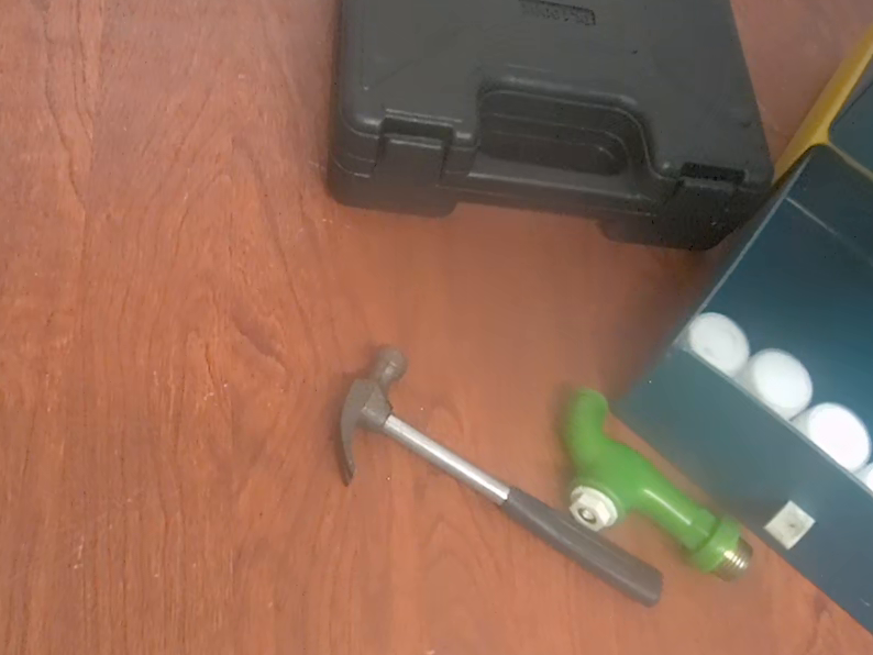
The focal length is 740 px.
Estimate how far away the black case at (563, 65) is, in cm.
39.3
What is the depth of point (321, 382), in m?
0.367
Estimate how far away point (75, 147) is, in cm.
40.2
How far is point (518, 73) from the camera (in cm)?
38.0
